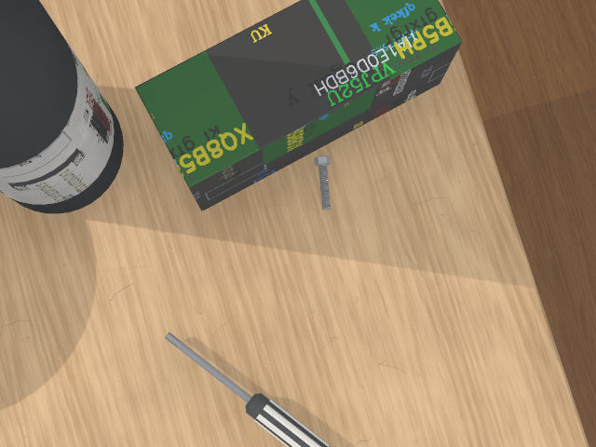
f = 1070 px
Prompt: Compute the depth of the bolt at [323, 180] in camera coordinates. Use inches.
Response: 27.2

Prompt: Compute the depth of the surface at [304, 157] in camera coordinates. Use inches.
Response: 27.5

Prompt: Compute the depth of the surface at [565, 431] in camera coordinates. Use inches.
Response: 26.7

